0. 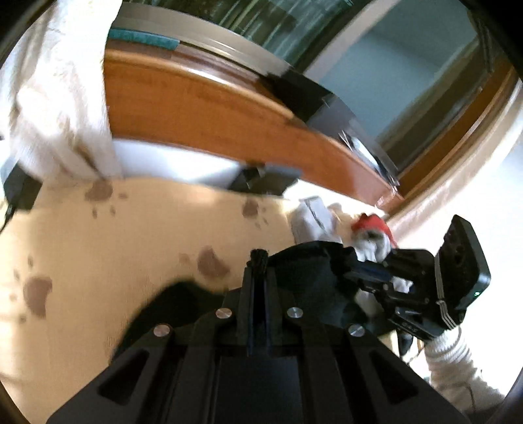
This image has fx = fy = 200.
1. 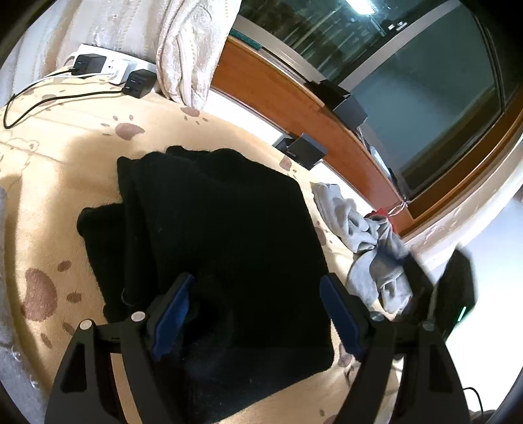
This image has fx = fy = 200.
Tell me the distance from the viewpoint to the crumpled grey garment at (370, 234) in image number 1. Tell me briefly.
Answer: Close to 43.2cm.
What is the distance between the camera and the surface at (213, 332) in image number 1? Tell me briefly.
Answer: Roughly 10.9cm from the viewpoint.
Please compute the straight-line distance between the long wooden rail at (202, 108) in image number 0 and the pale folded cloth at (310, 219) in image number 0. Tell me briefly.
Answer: Looks like 27.7cm.
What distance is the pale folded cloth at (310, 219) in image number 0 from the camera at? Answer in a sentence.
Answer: The camera is 38.1cm from the pale folded cloth at (310, 219) in image number 0.
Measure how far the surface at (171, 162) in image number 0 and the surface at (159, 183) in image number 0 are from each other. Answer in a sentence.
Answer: They're about 3.3cm apart.
